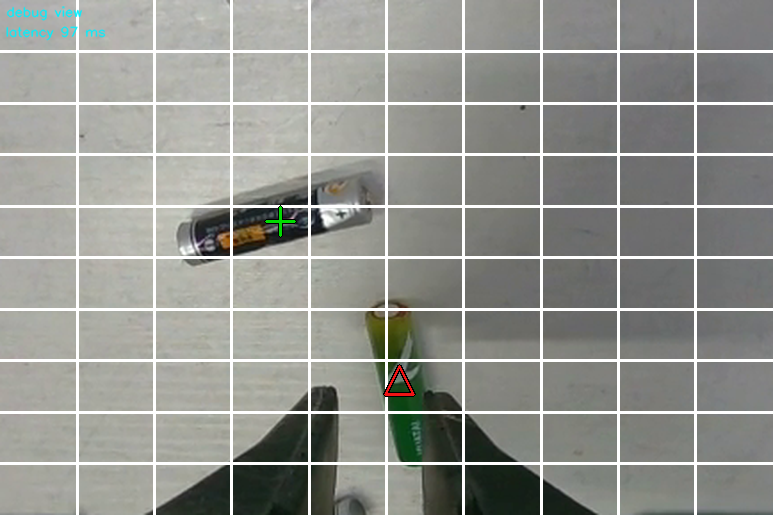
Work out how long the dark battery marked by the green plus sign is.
~1.7 inches.
